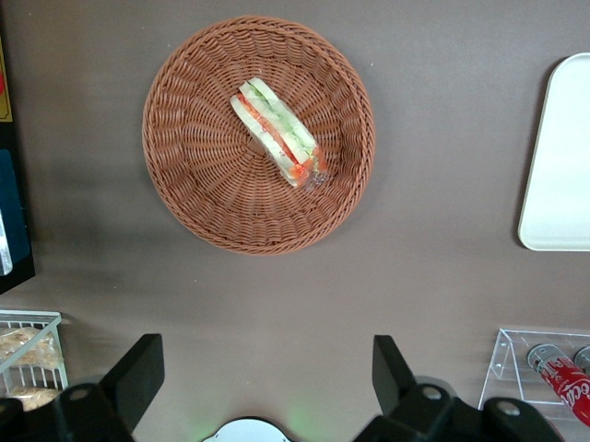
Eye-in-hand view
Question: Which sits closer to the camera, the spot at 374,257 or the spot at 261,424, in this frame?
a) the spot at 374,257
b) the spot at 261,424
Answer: a)

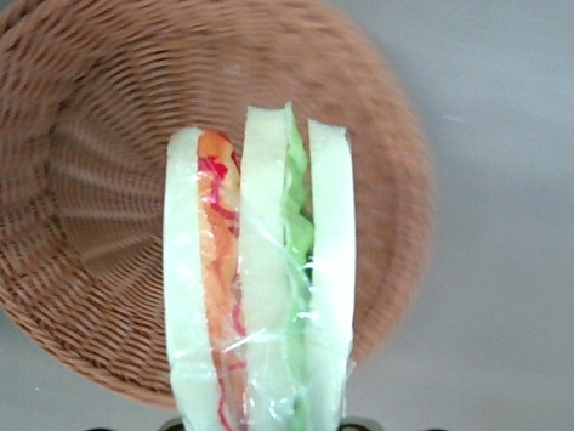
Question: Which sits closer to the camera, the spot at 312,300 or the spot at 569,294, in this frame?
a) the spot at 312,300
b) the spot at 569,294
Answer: a)

